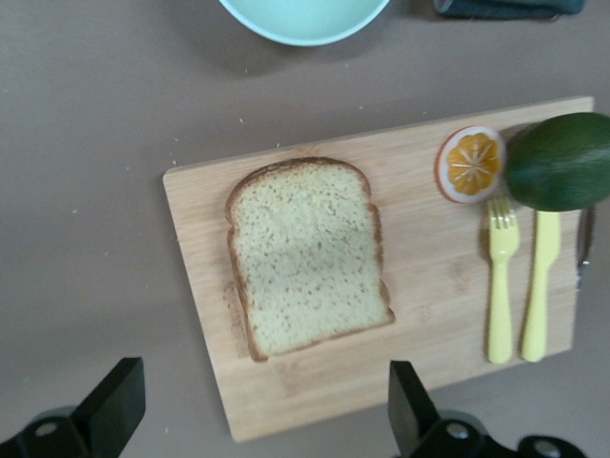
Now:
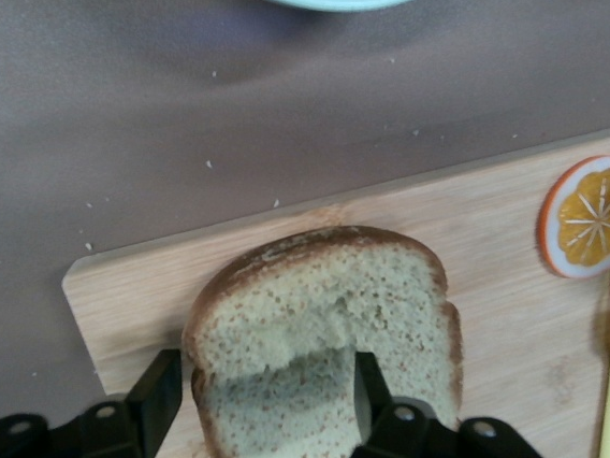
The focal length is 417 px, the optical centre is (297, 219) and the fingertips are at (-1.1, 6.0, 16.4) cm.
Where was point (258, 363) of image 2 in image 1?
[262, 226]
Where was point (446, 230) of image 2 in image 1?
[376, 165]
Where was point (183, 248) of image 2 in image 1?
[226, 164]
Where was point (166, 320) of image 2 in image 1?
[215, 204]
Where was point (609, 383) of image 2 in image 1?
[492, 278]
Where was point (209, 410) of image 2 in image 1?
[236, 250]
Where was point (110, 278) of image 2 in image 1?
[187, 177]
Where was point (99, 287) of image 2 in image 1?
[181, 181]
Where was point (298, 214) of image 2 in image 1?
[289, 149]
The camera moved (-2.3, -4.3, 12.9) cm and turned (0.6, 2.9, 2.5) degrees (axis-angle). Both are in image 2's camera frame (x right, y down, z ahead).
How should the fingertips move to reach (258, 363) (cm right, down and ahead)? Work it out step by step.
Same point in image 1: (262, 226)
Lens distortion: small
Corrected for the turn = (262, 226) rotated by (-0.6, -2.9, -2.5) degrees = (241, 232)
Disparity in y = 232 - 363 = -131 px
Pixels from centre = 232 - 219 = 13 px
Depth = (focal length × move down - pixels from centre × move ahead) / disparity = (417 × (-4.3) - 13 × 12.9) / (-131) = (-1793.1 - 167.7) / (-131) = -1960.8 / (-131) = 15.0 cm
Right of the camera = (x - centre x) × depth / focal length = (258 - 297) × 15.0 / 417 = -1.4 cm
Down from the camera = (y - centre y) × depth / focal length = (363 - 219) × 15.0 / 417 = 5.2 cm
From the fingertips = (right, down, depth) - fingertips = (-1.4, 5.2, 15.0) - (-1.1, 6.0, 16.4) = (-0.3, -0.8, -1.4) cm
If I closed now, would that point be between the fingertips? yes
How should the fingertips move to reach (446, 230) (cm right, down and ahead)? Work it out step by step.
Same point in image 1: (376, 165)
Lens distortion: small
Corrected for the turn = (376, 165) rotated by (-0.6, -2.9, -2.5) degrees = (352, 167)
Disparity in x = 352 - 446 = -94 px
Pixels from centre = 352 - 297 = 55 px
Depth = (focal length × move right - pixels from centre × move ahead) / disparity = (417 × (-2.3) - 55 × 12.9) / (-94) = (-959.1 - 709.5) / (-94) = -1668.6 / (-94) = 17.8 cm
Right of the camera = (x - centre x) × depth / focal length = (446 - 297) × 17.8 / 417 = 6.4 cm
Down from the camera = (y - centre y) × depth / focal length = (230 - 219) × 17.8 / 417 = 0.5 cm
From the fingertips = (right, down, depth) - fingertips = (6.4, 0.5, 17.8) - (-1.1, 6.0, 16.4) = (7.5, -5.5, 1.4) cm
If I closed now, would that point be between the fingertips? no
